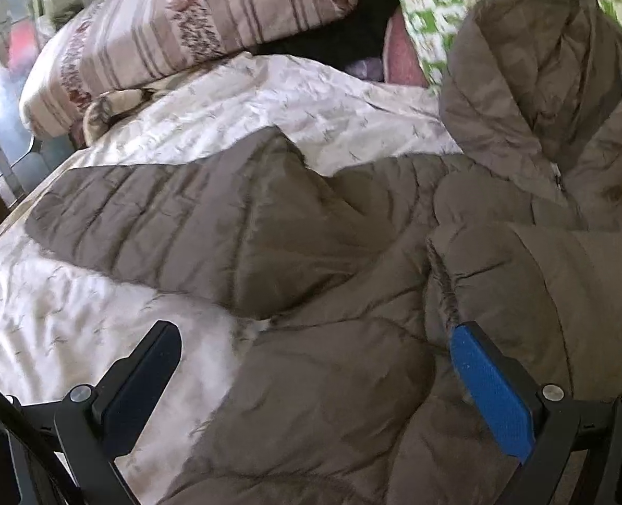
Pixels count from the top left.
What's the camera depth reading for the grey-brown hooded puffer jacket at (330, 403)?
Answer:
14.9 cm
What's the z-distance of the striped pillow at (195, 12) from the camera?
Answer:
38.3 cm
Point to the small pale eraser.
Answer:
I can't find the small pale eraser in this picture.
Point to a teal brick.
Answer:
I can't tell, because I don't see any teal brick.
